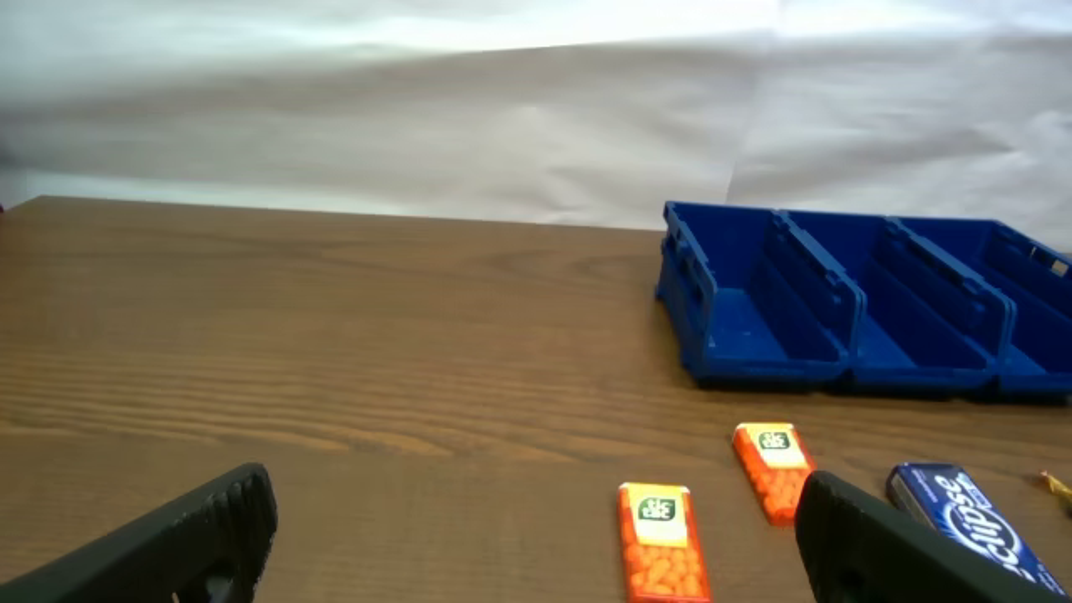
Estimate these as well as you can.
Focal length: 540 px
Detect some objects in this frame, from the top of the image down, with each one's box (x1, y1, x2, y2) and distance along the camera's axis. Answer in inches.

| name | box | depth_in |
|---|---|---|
| blue plastic bin | [657, 203, 863, 384] | 19.8 |
| blue plastic bin | [789, 211, 1012, 392] | 16.1 |
| blue plastic bin | [903, 218, 1072, 394] | 16.7 |
| orange tic tac box | [732, 422, 816, 526] | 12.6 |
| orange tic tac box | [618, 482, 712, 603] | 10.3 |

